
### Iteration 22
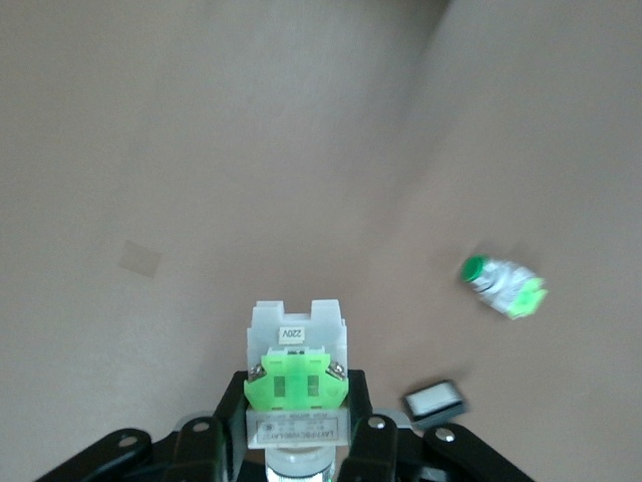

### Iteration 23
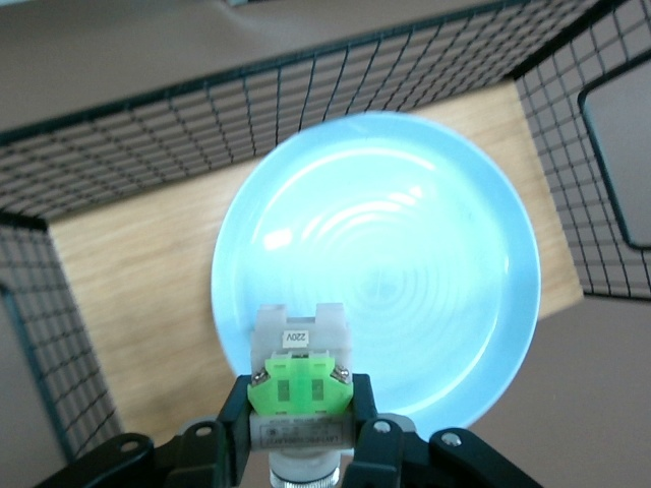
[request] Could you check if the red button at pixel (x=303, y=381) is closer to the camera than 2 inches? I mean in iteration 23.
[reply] No
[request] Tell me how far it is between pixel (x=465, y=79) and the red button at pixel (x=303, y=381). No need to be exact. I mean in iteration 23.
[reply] 8 inches
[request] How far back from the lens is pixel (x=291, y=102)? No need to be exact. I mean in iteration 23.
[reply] 7 inches
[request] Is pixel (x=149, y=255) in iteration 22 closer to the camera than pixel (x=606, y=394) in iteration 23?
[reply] Yes
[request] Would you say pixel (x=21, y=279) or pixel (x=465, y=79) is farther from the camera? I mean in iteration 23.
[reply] Pixel (x=465, y=79)
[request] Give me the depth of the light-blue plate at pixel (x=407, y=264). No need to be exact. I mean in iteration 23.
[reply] 9 inches
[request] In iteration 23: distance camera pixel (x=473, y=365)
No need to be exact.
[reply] 9 inches
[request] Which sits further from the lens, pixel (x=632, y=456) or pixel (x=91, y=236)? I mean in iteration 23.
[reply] Pixel (x=632, y=456)
